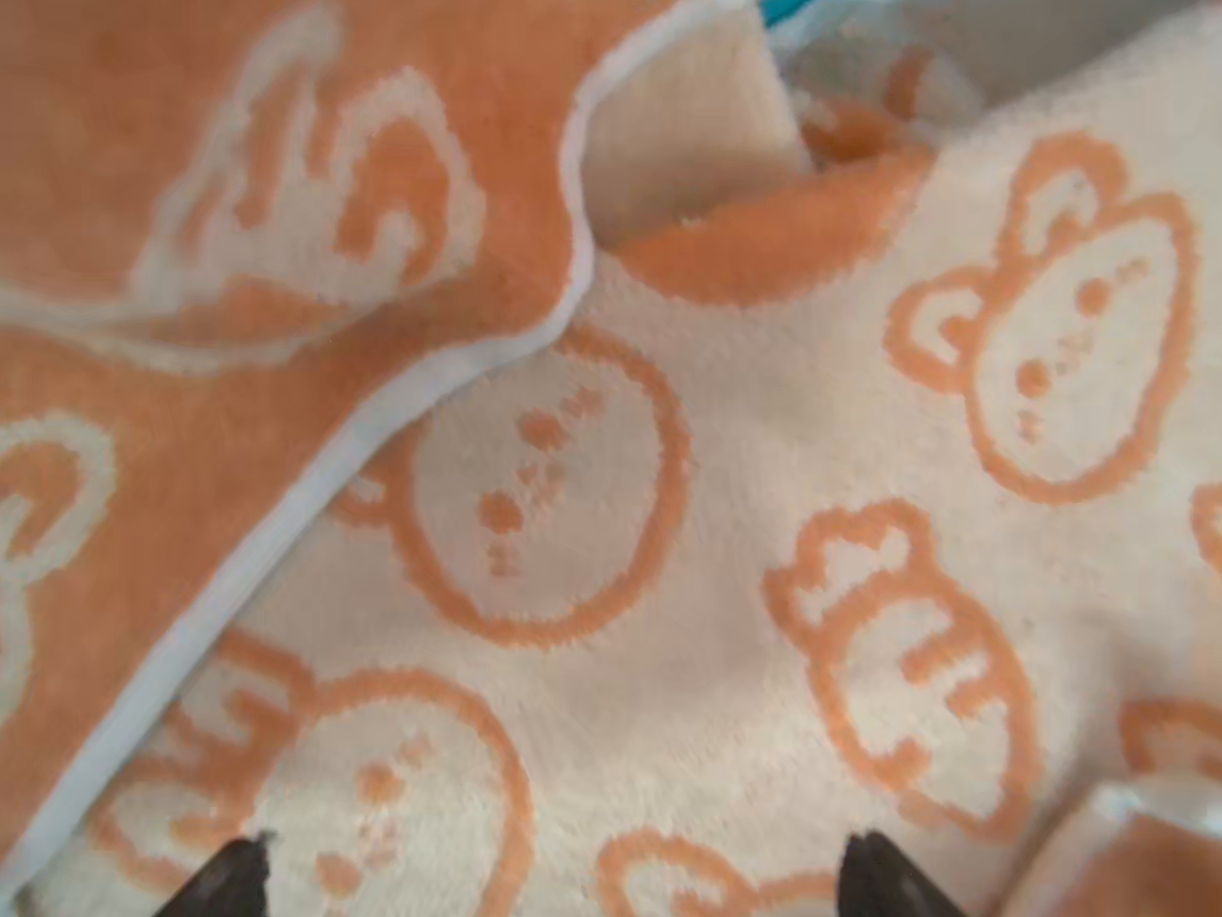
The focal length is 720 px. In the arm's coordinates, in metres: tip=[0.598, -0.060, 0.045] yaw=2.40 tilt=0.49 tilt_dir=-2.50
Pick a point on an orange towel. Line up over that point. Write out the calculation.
Orange towel: at (642, 547)
Where the gripper would land: (533, 808)
Offset right in the image ≈ 0.017 m
Offset up in the image ≈ 0.039 m
Image right, in the arm's axes = (cos(yaw), sin(yaw)) = (cos(2.40), sin(2.40)) = (-0.737, 0.675)
Image up, in the arm's axes = (-sin(yaw), cos(yaw)) = (-0.675, -0.737)
Move = offset right × image right + offset up × image up = 0.017 × (-0.737, 0.675) + 0.039 × (-0.675, -0.737) = (-0.039, -0.017) m
New position = tip + move = (0.598, -0.060) + (-0.039, -0.017) = (0.559, -0.077) m
Length of the move = √((-0.039)² + (-0.017)²) = 0.043 m
Lined up to begin with (within 0.02 m)? 0.043 ≥ 0.02, so no
